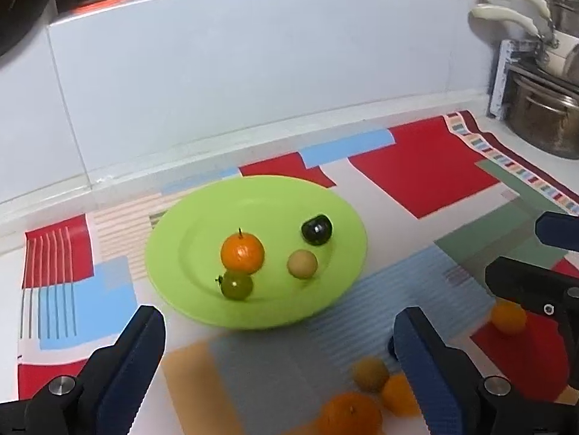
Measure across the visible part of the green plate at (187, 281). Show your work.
True span ~ 21.6 cm
Opposite edges: (145, 253), (366, 253)
Apparent span = 366 - 145 = 221 px
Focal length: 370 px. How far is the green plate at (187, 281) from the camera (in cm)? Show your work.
Distance = focal length * true span / apparent span = 370 * 21.6 / 221 = 36.2 cm
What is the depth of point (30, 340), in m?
0.269
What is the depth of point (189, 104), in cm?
42.1
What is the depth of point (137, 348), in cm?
8.9
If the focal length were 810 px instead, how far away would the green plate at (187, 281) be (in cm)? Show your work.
Distance = focal length * true span / apparent span = 810 * 21.6 / 221 = 79.2 cm
